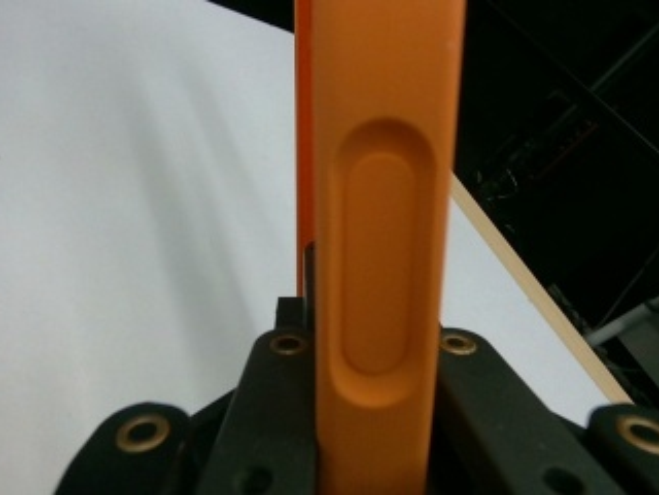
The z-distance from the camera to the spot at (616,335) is 1.495 m.
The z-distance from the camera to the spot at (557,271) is 1.622 m.
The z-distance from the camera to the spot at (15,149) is 0.219 m.
